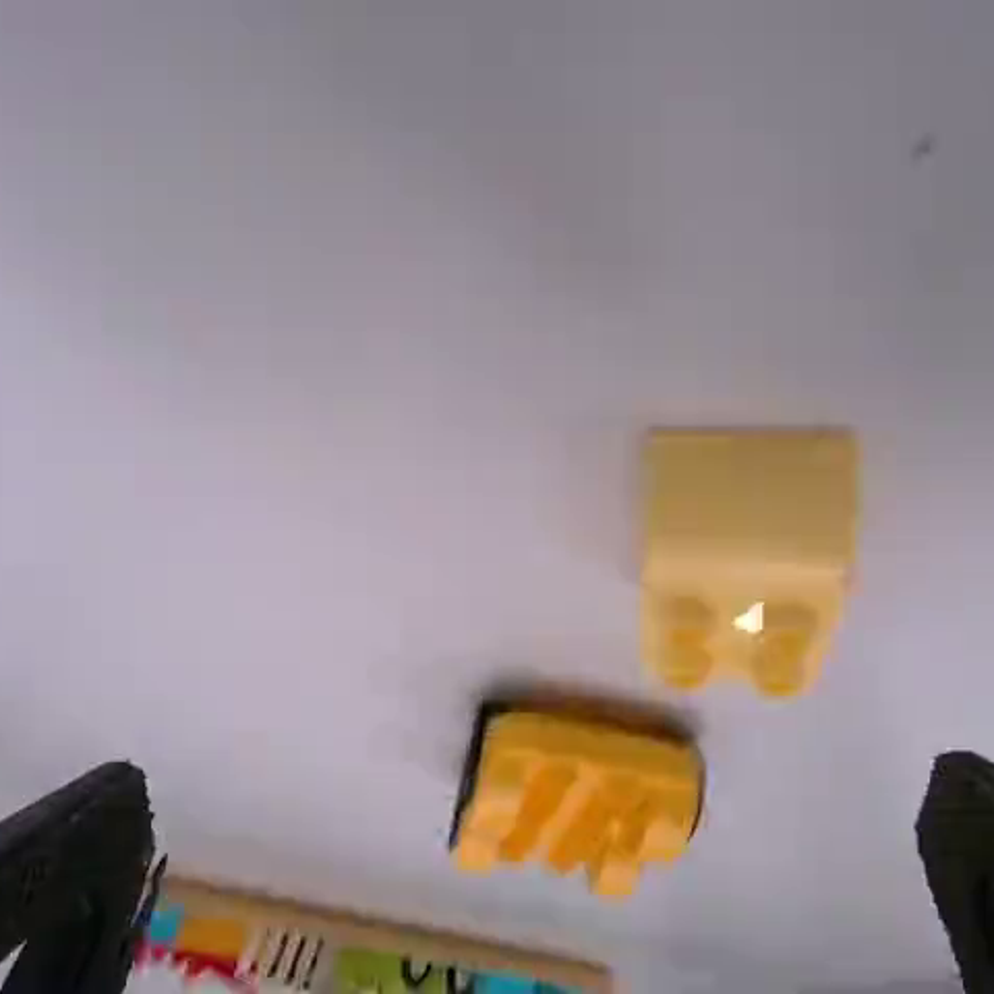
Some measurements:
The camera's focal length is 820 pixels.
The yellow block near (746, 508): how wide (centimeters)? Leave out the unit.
3.2

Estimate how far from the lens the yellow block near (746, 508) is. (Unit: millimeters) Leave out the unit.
124

